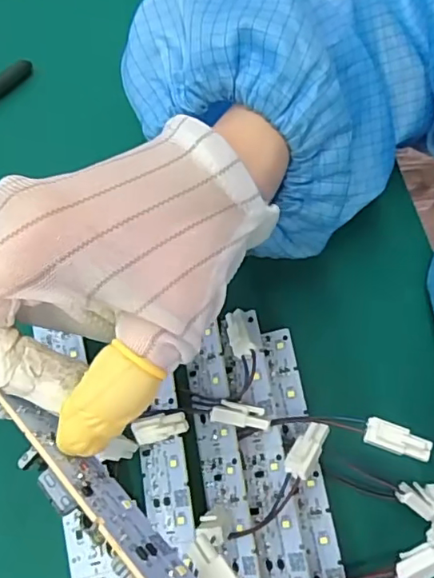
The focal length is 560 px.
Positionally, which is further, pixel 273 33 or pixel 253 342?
pixel 253 342

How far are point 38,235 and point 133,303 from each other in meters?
0.032

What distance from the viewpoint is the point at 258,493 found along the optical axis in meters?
0.250

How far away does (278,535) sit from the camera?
0.242m

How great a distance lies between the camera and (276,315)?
11.80 inches

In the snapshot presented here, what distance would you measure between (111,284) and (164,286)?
15 mm

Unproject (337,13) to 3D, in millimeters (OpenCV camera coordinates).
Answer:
(50, -115, 242)

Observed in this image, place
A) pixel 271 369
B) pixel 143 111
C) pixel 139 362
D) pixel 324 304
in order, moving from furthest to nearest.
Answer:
pixel 324 304 > pixel 271 369 > pixel 143 111 > pixel 139 362

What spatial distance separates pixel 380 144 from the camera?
26.9cm

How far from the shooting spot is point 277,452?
0.816ft

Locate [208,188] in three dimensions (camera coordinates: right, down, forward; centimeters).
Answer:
(-0.3, -3.0, 17.0)

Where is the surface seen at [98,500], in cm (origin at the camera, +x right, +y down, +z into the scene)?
(-3.3, 5.9, 15.4)

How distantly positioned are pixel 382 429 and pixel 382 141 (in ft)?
0.431

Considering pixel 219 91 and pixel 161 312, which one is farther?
pixel 219 91

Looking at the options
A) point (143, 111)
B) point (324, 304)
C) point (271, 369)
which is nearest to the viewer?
point (143, 111)

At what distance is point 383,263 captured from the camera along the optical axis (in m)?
0.310

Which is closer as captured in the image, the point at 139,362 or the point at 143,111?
the point at 139,362

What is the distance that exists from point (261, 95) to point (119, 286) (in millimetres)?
94

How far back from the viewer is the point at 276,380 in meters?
0.272

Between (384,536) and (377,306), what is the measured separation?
11.4 cm

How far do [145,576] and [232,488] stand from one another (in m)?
0.110

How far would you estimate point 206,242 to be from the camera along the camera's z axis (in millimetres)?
169

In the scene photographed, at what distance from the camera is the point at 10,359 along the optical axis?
0.154 meters
